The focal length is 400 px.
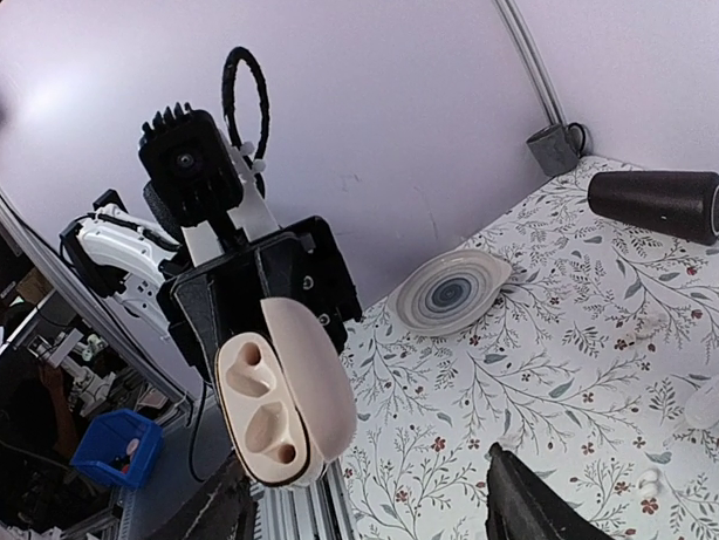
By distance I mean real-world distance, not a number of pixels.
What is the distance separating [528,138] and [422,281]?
15.52 inches

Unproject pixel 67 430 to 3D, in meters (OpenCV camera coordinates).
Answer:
(-1.121, 0.611, 1.165)

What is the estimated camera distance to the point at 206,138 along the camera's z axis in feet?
0.52

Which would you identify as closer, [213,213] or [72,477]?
[213,213]

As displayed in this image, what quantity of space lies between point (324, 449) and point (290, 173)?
0.65 m

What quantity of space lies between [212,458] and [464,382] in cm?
46.9

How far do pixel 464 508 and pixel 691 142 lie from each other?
0.61 meters

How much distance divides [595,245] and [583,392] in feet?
0.85

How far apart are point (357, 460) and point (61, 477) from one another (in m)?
1.66

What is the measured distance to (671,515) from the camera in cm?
22.8

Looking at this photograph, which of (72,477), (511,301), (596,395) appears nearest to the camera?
(596,395)

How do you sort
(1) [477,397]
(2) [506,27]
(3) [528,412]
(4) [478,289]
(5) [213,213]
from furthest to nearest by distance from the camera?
(2) [506,27] > (4) [478,289] > (1) [477,397] > (3) [528,412] > (5) [213,213]

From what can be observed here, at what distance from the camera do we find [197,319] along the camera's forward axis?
0.16 meters

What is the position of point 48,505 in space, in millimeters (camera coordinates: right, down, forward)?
(-1978, 1486, 1691)

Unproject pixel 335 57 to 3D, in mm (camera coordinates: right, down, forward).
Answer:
(-42, -368, 629)

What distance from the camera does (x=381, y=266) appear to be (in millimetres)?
811

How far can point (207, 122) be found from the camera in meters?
0.15

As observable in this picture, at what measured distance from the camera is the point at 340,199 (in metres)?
0.74

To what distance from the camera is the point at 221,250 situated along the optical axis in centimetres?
20.5

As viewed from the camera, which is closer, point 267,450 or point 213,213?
point 267,450

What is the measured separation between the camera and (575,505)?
295 millimetres

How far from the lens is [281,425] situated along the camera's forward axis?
109mm

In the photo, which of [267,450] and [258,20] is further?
[258,20]
